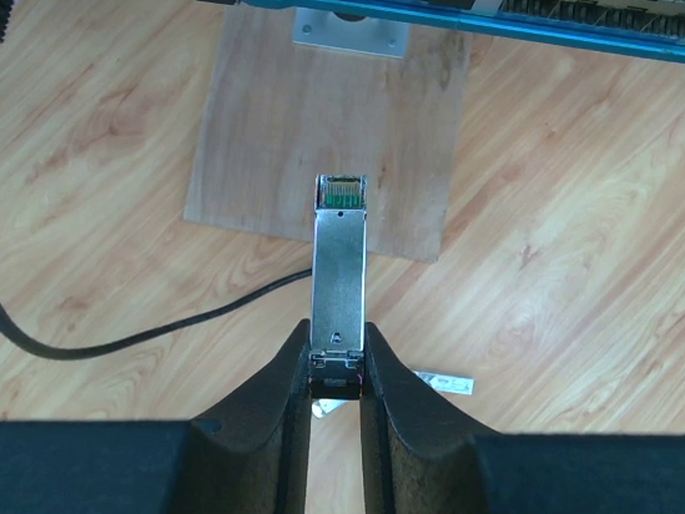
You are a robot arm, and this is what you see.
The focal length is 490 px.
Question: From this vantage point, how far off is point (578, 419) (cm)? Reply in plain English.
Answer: The z-distance from the camera to point (578, 419) is 41.3 cm.

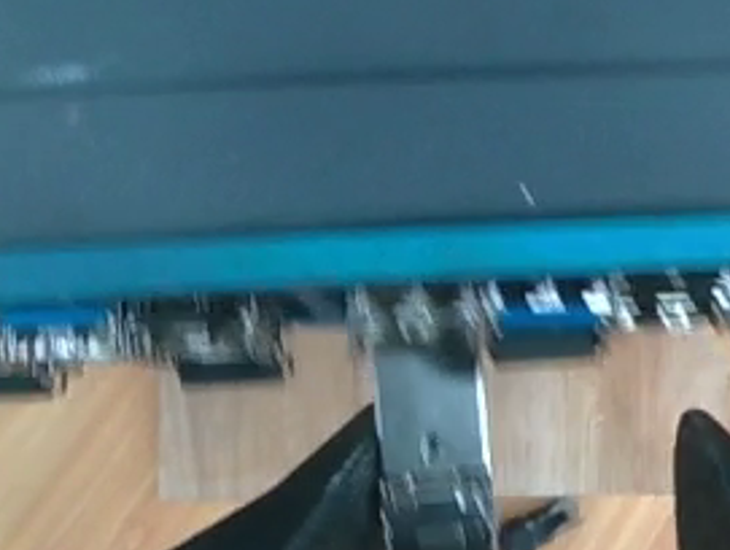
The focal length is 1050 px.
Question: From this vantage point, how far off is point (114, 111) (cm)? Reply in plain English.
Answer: The z-distance from the camera to point (114, 111) is 11.1 cm.

